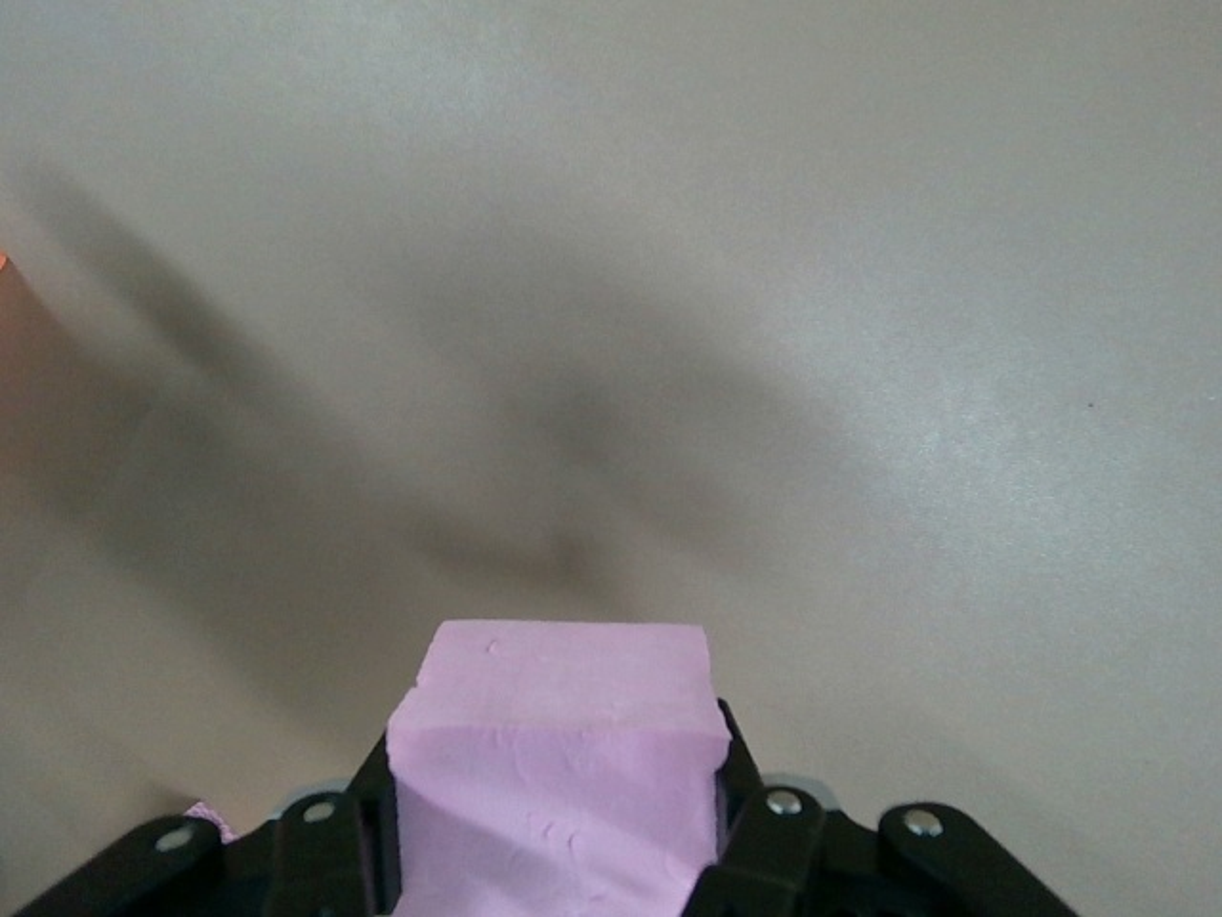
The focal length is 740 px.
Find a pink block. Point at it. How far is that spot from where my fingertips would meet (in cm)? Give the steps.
Where the fingertips would meet: at (567, 730), depth: about 16.4 cm
Pink block: at (558, 749), depth: about 12.6 cm
Ahead = object depth - fingertip depth = 12.6 - 16.4 = -3.8 cm
Right of the fingertips: about 0.1 cm
Down from the fingertips: about -1.1 cm
Distance = sqrt(ahead^2 + right^2 + down^2) = sqrt((-3.8)^2 + 0.1^2 + (-1.1)^2) = 4.0 cm
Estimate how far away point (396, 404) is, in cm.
34.0
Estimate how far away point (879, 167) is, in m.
0.284
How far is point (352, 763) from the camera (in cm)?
36.5
